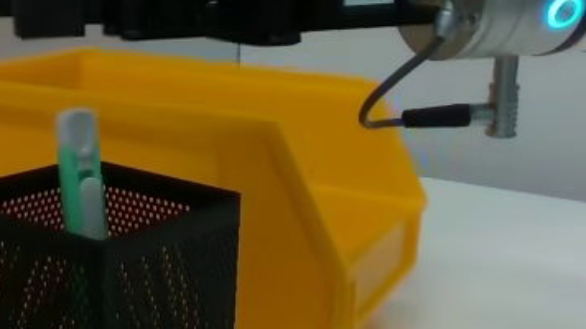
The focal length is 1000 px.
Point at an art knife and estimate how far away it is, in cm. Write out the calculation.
Position in the image: (78, 175)
Edges: (59, 176), (101, 172)
Size in the image = √((101 − 59)² + (176 − 172)²) = 42 px
True size ≈ 1.4 cm
Distance = focal length × true size / size in the image = 1000 × 1.4 / 42 = 33.3 cm
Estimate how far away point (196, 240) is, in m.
0.316
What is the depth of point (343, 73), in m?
0.908
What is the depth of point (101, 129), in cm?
45.0
